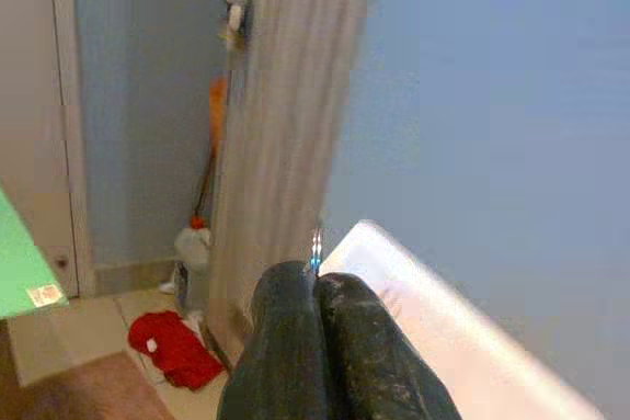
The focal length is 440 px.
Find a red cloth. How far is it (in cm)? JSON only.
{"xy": [181, 355], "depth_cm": 104.8}
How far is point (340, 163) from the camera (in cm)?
38.1
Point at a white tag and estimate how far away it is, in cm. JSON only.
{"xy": [46, 295], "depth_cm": 41.5}
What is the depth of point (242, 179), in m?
0.858
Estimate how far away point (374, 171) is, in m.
0.347
